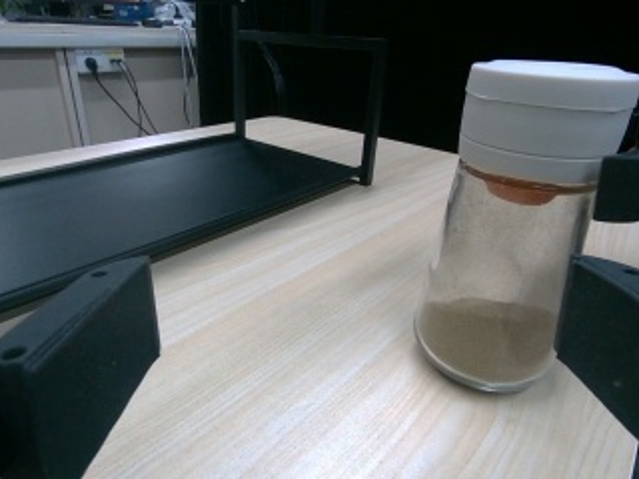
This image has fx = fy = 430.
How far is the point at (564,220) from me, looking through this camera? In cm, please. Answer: That's 16.4 cm.
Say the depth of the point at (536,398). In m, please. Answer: About 0.201 m from the camera.
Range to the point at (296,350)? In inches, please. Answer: 8.8 in.
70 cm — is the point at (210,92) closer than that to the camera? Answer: No.
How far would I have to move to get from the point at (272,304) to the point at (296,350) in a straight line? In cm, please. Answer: Looks like 4.5 cm.
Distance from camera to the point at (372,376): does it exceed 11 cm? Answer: Yes.
